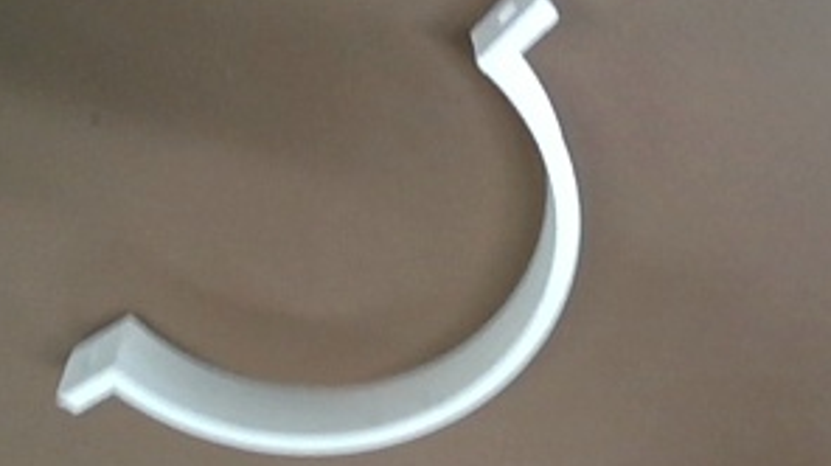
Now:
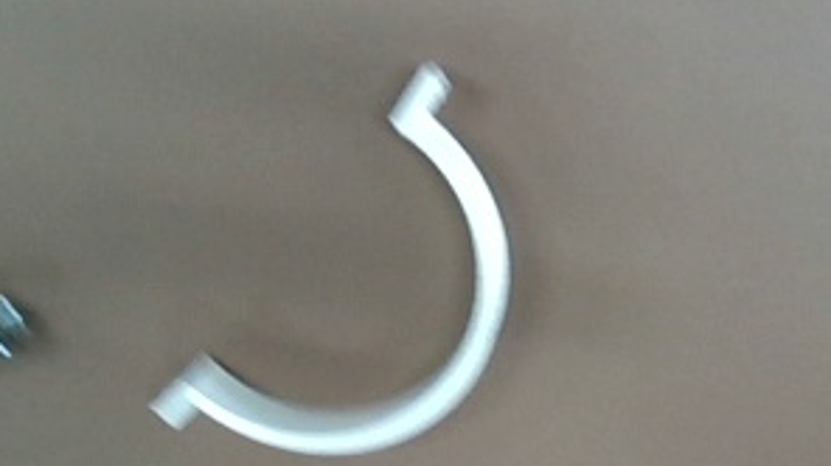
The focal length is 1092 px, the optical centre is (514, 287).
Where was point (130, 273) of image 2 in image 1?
[18, 199]
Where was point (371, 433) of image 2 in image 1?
[362, 433]
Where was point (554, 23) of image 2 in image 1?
out of view
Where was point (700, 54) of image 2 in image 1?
out of view
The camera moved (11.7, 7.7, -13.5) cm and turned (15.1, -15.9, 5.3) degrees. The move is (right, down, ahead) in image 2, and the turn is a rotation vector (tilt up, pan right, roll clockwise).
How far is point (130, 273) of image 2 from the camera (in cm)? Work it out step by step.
Match in image 1: (18, 199)
Lens distortion: small
Corrected for the turn = (18, 199) rotated by (-15.1, 15.9, -5.3) degrees = (353, 516)
Shift in y = 516 - 273 = 243 px
Pixels from centre = 516 - 287 = 229 px
Depth = (focal length · move down - pixels from centre · move ahead) / shift = (1092 · 7.7 - 229 · (-13.5)) / 243 = (8408.4 - (-3091.5)) / 243 = 11499.9 / 243 = 47.3 cm
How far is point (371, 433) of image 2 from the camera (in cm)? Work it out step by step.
Match in image 1: (362, 433)
Lens distortion: small
Corrected for the turn = (362, 433) rotated by (-15.1, 15.9, -5.3) degrees = (698, 746)
Shift in x = 698 - 371 = 327 px
Pixels from centre = 698 - 514 = 184 px
Depth = (focal length · move right - pixels from centre · move ahead) / shift = (1092 · 11.7 - 184 · (-13.5)) / 327 = (12776.4 - (-2484)) / 327 = 15260.4 / 327 = 46.7 cm
